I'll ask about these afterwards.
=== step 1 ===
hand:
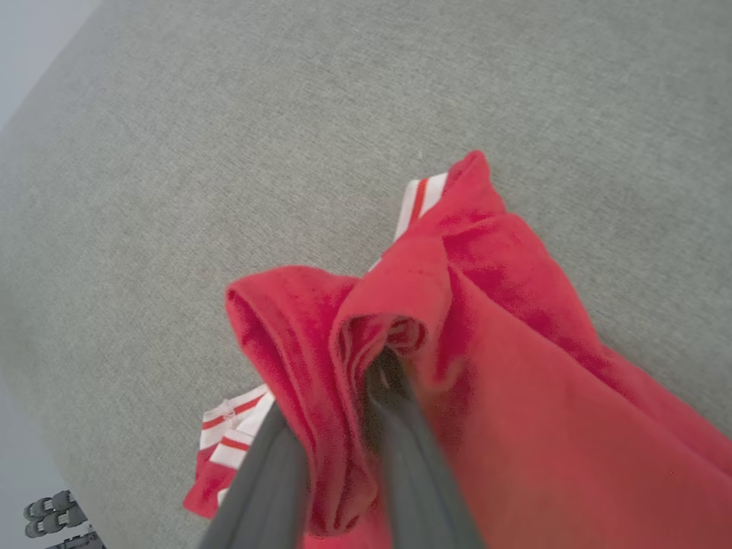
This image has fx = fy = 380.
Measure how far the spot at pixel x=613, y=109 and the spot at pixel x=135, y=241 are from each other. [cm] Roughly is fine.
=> Approximately 27 cm.
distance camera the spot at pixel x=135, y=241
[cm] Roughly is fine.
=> Approximately 22 cm.
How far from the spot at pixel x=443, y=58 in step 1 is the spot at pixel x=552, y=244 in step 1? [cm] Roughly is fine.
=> Approximately 12 cm.
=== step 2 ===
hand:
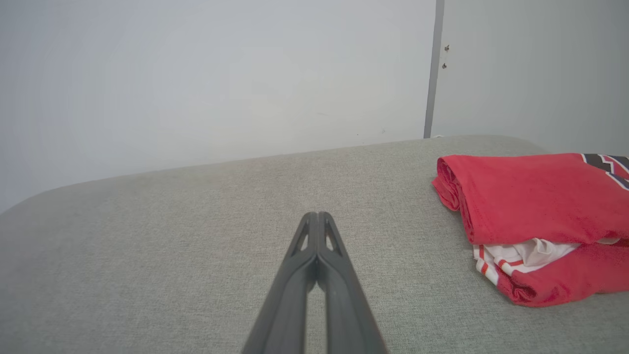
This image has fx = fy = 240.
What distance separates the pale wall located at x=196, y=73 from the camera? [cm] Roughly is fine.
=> Approximately 56 cm.
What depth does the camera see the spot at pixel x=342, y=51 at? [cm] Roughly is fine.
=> Approximately 52 cm.
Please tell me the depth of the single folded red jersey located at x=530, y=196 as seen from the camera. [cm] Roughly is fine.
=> Approximately 22 cm.
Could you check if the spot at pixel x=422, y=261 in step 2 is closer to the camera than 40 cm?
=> Yes.
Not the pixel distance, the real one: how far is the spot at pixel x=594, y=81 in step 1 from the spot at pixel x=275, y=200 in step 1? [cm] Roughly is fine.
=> Approximately 17 cm.
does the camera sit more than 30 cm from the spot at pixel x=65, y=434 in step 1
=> No.
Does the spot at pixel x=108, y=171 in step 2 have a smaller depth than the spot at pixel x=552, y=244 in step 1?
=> No.
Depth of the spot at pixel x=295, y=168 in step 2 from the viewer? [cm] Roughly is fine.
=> Approximately 38 cm.
